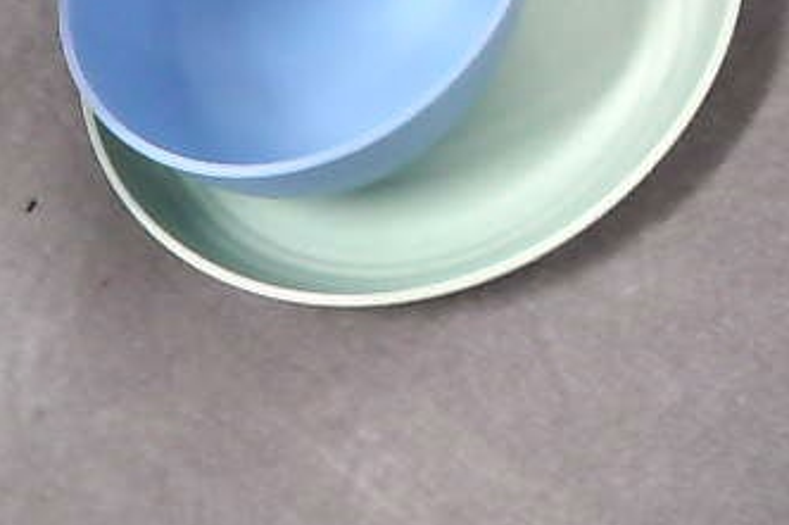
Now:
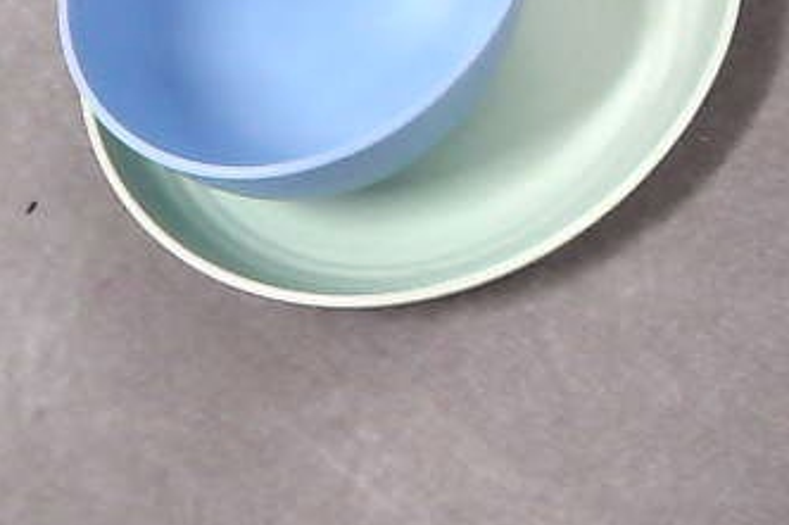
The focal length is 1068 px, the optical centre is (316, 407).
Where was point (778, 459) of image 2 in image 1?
[778, 459]
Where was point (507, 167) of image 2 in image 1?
[507, 166]
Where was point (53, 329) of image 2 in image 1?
[52, 328]
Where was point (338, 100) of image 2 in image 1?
[338, 99]
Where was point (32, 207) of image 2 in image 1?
[31, 206]
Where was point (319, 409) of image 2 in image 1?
[319, 409]
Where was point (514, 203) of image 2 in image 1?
[514, 202]
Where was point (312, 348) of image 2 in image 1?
[312, 347]
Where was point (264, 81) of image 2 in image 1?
[264, 80]
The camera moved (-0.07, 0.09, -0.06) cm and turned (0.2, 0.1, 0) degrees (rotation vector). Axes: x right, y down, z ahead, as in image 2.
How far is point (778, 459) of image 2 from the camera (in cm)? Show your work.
In image 1: (778, 459)
Lens distortion: small
Without the rotation = (778, 459) rotated by (-0.2, -0.1, 0) degrees = (776, 463)
Disparity in y = 463 - 459 = 4 px, too small to triangulate
Depth ≈ 27.8 cm
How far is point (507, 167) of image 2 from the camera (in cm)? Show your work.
In image 1: (507, 166)
Lens distortion: small
Without the rotation = (507, 166) rotated by (-0.2, -0.1, 0) degrees = (505, 170)
Disparity in y = 170 - 167 = 3 px, too small to triangulate
Depth ≈ 32.0 cm
